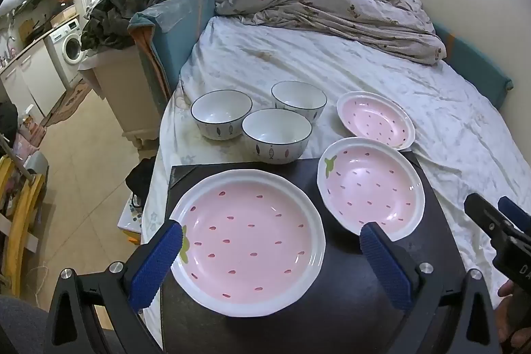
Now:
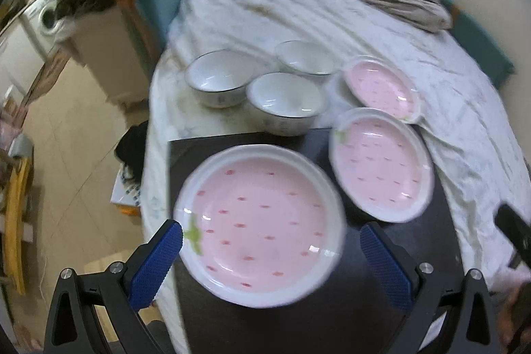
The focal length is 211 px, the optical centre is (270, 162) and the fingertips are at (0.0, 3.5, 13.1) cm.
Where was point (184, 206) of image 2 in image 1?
[176, 218]
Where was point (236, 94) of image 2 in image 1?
[233, 127]
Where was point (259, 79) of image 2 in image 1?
[254, 114]
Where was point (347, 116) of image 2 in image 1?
[336, 146]
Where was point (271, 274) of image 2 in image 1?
[253, 289]
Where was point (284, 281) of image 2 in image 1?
[265, 295]
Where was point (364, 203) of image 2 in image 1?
[353, 226]
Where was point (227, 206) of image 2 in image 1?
[216, 223]
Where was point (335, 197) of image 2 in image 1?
[320, 219]
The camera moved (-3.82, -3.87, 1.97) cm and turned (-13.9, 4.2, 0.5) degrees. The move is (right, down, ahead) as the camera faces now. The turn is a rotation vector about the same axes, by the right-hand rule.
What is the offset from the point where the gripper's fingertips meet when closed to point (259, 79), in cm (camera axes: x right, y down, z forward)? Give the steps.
In image 1: (254, 114)
Lens distortion: small
With the camera's turn undone = (254, 114) rotated by (13.9, -4.2, -0.5) degrees = (235, 55)
Parallax in x = 235 − 259 = -24 px
Pixels from centre = 235 − 270 = -35 px
Depth = (focal length × move right − pixels from centre × move ahead) / parallax = (211 × (-3.82) − (-35) × 1.97) / (-24) = (-806.02 − (-68.95)) / (-24) = -737.07 / (-24) = 30.7 cm
Right of the camera ≈ -1.7 cm
Down from the camera ≈ -12.9 cm
Offset = (right, down, depth) − fingertips = (-1.7, -12.9, 30.7) − (0.0, 3.5, 13.1) = (-1.7, -16.4, 17.6) cm
Would closing now pinch that exact spot? no
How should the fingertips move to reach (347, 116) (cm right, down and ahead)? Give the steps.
In image 1: (336, 146)
Lens distortion: too large to triangulate
Depth by eye ≈ 31.5 cm
Right of the camera ≈ 12.2 cm
Down from the camera ≈ -7.4 cm
Offset = (right, down, depth) − fingertips = (12.2, -7.4, 31.5) − (0.0, 3.5, 13.1) = (12.2, -10.9, 18.4) cm
Would closing now pinch that exact spot? no
